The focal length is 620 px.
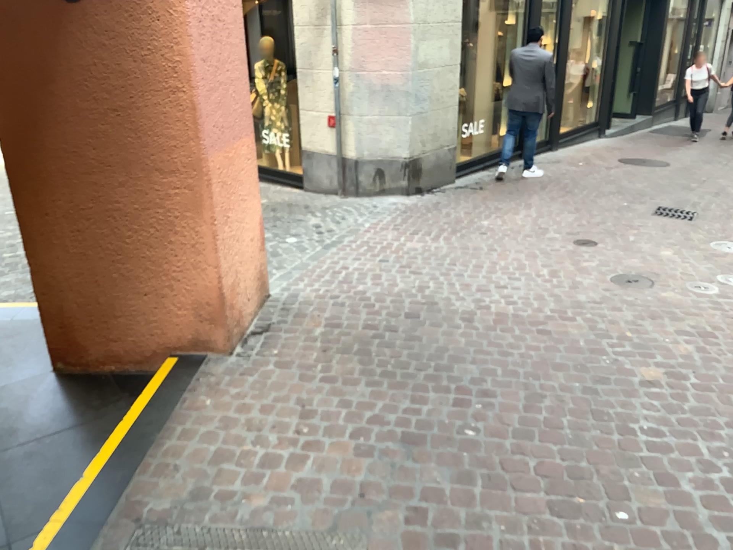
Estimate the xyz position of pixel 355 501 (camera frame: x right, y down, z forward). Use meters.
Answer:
(-0.02, 0.78, 2.15)

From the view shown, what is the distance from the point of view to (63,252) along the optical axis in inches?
120

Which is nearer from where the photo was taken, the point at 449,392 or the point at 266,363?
the point at 449,392

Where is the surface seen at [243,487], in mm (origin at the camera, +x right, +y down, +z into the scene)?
(-418, 757, 2211)

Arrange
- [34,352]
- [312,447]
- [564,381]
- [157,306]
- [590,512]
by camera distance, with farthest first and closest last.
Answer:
[34,352] → [157,306] → [564,381] → [312,447] → [590,512]

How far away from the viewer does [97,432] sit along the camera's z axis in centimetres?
271

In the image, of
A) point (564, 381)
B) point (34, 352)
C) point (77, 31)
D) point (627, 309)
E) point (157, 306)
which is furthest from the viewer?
point (627, 309)

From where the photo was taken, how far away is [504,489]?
220 centimetres

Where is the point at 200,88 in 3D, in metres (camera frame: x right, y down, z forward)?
(-0.71, -0.83, 2.75)

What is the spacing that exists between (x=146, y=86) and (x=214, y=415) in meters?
1.47

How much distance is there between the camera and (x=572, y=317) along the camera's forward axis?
3676 mm

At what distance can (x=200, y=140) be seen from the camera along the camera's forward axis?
2.81 meters

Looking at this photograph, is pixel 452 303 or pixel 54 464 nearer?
pixel 54 464

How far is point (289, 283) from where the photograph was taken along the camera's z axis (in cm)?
422

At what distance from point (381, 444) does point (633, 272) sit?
2826 mm

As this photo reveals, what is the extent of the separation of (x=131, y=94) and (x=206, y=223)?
66 cm

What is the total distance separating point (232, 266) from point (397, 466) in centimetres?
148

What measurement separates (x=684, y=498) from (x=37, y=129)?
3057mm

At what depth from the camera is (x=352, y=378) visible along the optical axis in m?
2.96

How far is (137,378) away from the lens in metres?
3.17

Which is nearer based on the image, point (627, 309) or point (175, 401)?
point (175, 401)

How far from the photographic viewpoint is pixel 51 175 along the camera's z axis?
9.53ft

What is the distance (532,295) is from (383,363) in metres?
1.40
